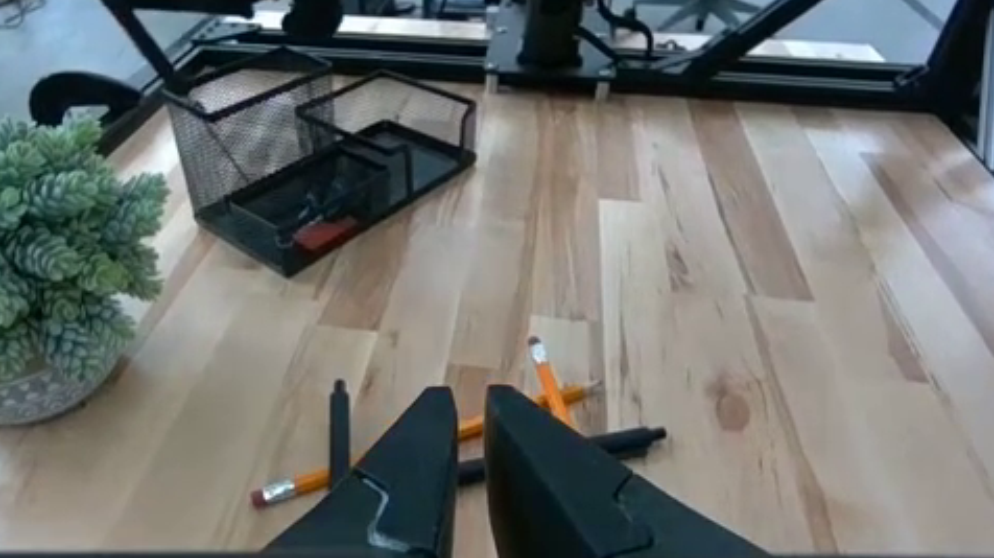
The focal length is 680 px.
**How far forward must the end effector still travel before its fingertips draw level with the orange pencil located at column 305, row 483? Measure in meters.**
approx. 0.172 meters

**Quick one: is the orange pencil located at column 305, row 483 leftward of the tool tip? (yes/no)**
yes

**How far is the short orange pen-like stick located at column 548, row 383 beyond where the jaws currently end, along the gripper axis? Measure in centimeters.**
approx. 22.8 centimeters

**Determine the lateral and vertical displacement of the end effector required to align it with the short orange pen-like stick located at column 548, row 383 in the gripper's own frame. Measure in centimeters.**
right: 5.7 centimeters, down: 10.7 centimeters

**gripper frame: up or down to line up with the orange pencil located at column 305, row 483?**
down

